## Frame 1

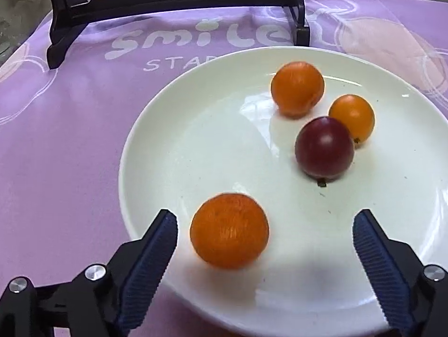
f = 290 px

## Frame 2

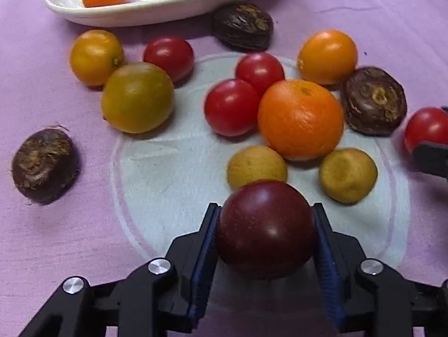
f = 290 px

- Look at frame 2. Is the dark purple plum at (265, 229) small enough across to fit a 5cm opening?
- Yes
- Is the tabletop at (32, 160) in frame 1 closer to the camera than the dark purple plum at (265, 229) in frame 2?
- No
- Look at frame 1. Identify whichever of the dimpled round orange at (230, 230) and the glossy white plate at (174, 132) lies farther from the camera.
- The glossy white plate
